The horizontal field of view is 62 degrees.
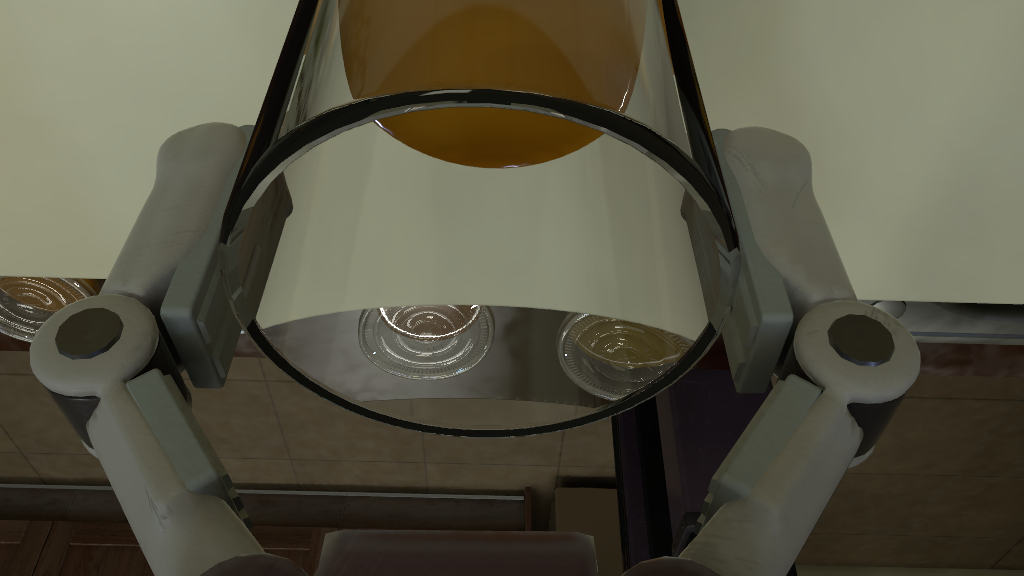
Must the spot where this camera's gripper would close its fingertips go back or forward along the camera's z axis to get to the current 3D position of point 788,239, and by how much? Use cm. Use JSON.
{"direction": "back", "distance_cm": 1.9}

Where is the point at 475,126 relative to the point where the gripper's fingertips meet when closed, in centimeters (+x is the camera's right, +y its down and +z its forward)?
(-0.3, -1.6, 3.9)

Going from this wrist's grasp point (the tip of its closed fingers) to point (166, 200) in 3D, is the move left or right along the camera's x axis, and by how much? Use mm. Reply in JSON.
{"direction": "left", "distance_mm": 39}

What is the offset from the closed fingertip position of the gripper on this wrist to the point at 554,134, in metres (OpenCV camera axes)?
(0.012, -0.014, 0.040)

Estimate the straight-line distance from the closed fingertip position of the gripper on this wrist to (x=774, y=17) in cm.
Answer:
20.9

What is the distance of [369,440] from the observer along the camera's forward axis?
2.469 meters

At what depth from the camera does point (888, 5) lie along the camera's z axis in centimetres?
28.6

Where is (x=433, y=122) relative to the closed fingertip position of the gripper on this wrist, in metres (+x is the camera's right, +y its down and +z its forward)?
(-0.011, -0.016, 0.038)

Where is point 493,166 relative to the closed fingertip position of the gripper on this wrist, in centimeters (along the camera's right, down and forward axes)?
(0.0, -0.9, 4.5)

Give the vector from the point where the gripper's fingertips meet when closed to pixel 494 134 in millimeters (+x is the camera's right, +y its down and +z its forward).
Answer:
(0, -14, 40)

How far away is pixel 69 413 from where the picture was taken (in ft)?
0.300

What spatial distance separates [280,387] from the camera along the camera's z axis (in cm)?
227.6

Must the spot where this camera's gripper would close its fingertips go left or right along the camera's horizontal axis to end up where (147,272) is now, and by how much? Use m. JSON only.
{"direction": "left", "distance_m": 0.038}

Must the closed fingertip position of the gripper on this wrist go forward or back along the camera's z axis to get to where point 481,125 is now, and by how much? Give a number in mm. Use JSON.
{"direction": "forward", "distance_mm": 39}

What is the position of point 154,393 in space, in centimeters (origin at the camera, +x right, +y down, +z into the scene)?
(-3.6, 1.1, 8.7)

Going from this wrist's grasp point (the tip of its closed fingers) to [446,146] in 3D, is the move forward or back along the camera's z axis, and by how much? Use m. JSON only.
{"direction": "forward", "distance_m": 0.042}

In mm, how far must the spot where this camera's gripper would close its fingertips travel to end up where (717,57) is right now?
208

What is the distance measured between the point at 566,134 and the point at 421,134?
0.089ft
